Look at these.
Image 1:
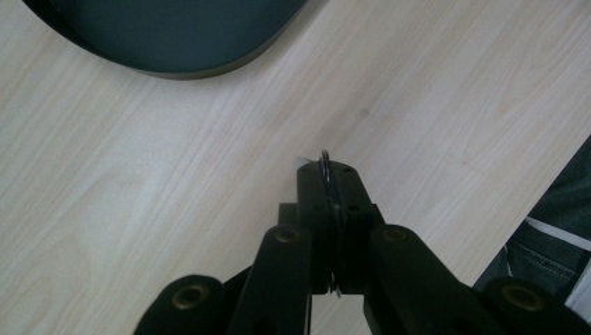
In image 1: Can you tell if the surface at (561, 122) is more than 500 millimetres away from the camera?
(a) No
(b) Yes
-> a
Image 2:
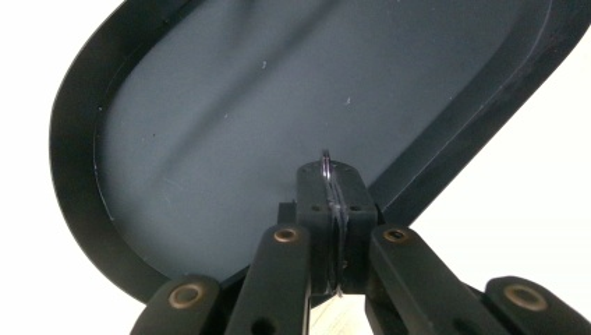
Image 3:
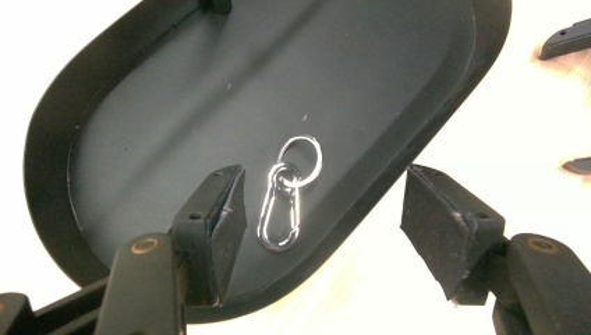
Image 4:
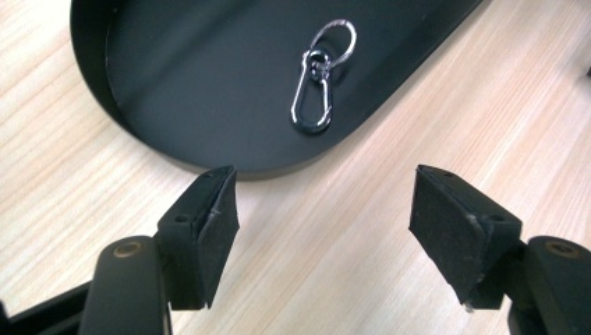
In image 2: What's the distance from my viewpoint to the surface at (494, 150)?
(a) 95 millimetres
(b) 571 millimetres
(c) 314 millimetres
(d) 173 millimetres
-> d
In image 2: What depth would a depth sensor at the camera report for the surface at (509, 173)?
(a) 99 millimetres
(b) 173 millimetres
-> b
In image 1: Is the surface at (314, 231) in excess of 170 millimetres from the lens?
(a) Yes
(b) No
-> b
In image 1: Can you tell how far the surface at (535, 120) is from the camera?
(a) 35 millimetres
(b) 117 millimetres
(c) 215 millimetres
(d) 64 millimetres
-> c
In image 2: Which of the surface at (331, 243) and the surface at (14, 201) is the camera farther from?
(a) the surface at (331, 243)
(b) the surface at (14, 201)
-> b
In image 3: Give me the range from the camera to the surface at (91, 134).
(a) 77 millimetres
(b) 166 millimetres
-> b
